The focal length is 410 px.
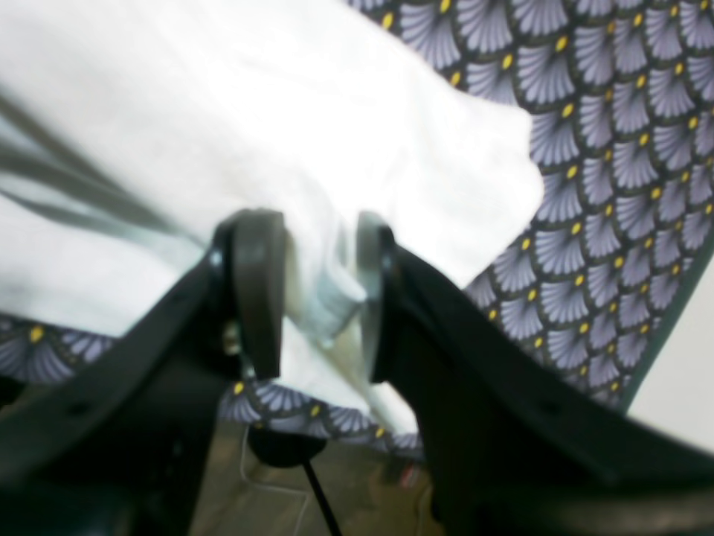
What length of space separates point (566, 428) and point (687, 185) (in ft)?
0.84

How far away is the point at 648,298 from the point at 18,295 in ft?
1.04

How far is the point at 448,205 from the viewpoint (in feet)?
0.45

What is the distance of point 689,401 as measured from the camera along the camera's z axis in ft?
1.01

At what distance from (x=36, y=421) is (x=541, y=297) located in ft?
0.74

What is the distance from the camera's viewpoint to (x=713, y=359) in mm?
307

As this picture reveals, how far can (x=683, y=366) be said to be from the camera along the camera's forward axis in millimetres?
294

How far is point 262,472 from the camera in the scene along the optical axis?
1067 millimetres

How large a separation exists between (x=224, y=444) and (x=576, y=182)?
1.03m

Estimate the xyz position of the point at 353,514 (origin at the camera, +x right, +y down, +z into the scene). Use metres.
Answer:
(-0.014, 0.744, 1.228)

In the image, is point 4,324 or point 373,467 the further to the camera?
point 373,467

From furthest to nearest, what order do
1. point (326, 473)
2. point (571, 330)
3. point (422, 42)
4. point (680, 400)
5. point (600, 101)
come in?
point (326, 473)
point (680, 400)
point (571, 330)
point (600, 101)
point (422, 42)

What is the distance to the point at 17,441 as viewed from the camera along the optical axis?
0.05m

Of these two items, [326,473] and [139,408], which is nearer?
[139,408]

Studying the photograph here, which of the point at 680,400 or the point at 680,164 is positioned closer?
the point at 680,164

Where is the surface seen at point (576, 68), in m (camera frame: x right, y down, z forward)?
(0.099, -0.091, 0.196)

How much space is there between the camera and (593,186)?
8.58 inches

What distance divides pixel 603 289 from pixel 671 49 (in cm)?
12.5

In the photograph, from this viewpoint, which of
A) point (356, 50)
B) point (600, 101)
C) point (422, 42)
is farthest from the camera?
point (600, 101)

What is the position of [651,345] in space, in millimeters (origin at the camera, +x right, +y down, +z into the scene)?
(184, 49, 274)

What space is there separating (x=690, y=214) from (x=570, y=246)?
0.297 ft

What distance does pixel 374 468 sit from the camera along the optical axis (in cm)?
121.7

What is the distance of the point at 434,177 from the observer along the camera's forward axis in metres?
0.14
